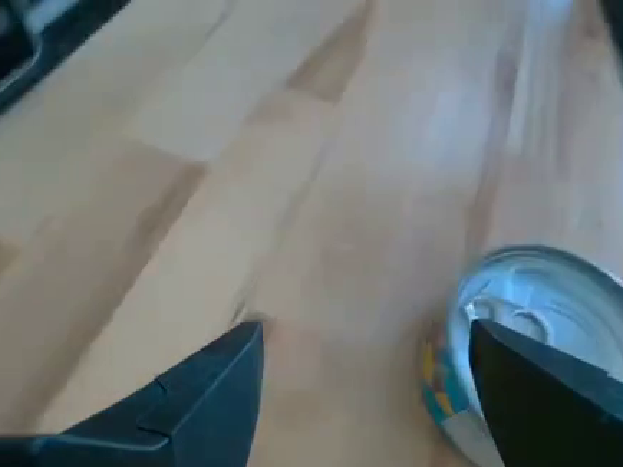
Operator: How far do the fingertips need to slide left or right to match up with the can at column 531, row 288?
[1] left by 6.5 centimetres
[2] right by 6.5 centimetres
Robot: [2]
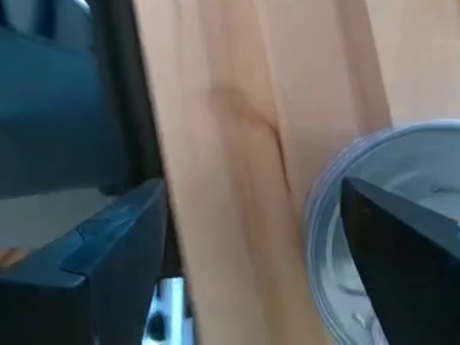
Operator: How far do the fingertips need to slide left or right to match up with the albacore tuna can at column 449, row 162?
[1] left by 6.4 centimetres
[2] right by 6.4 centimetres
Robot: [2]
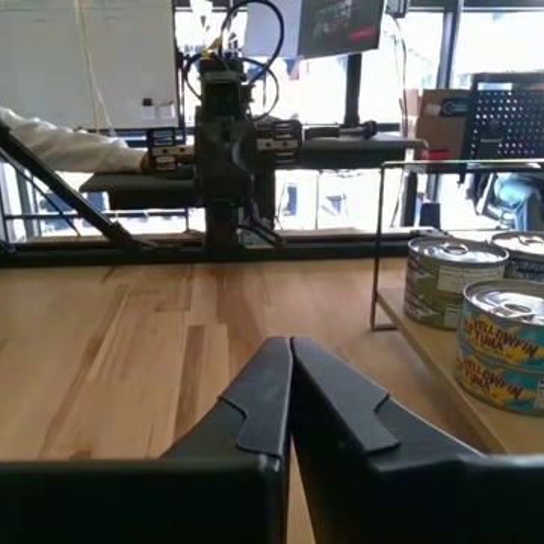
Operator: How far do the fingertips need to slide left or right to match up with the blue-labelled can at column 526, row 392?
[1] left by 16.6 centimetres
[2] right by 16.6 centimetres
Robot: [2]
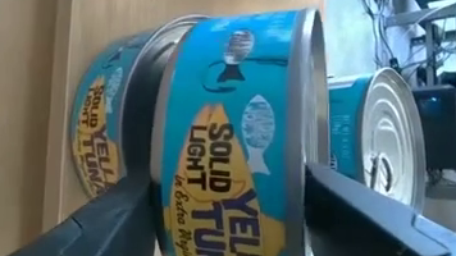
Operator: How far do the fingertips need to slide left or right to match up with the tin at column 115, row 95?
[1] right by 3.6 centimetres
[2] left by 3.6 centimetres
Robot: [2]
